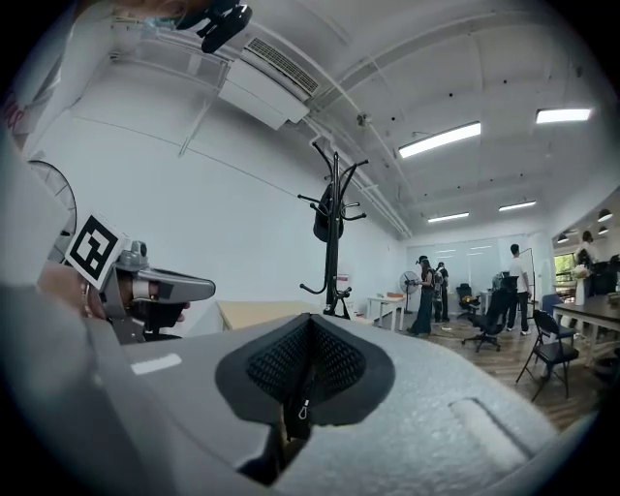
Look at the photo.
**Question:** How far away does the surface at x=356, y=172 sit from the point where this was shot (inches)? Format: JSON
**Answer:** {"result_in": 88.2}

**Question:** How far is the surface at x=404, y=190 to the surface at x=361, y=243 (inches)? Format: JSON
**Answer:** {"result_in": 87.2}

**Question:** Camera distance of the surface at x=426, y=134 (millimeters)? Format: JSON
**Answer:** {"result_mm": 1803}

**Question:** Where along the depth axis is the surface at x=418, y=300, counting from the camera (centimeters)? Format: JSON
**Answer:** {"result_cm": 395.2}

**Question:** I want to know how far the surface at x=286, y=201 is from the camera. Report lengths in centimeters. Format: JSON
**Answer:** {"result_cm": 181.3}

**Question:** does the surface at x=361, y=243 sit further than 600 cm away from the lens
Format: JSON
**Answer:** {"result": false}

